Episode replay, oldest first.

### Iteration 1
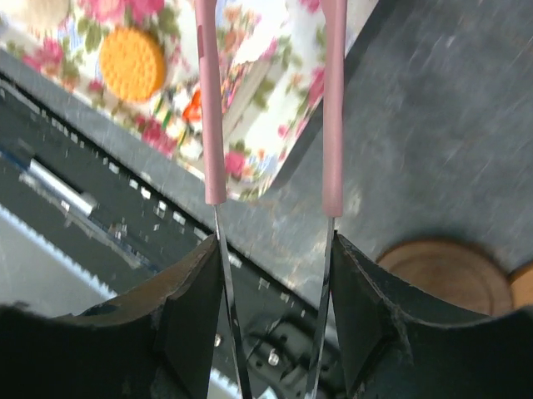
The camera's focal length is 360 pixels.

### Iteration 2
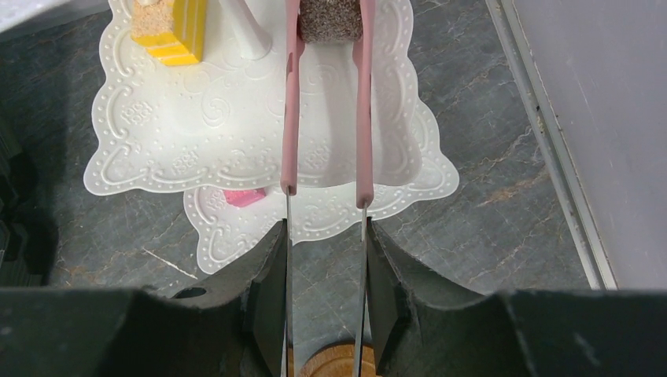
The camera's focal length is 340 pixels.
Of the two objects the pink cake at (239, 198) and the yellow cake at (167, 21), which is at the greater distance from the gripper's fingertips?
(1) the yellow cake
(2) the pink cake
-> (2)
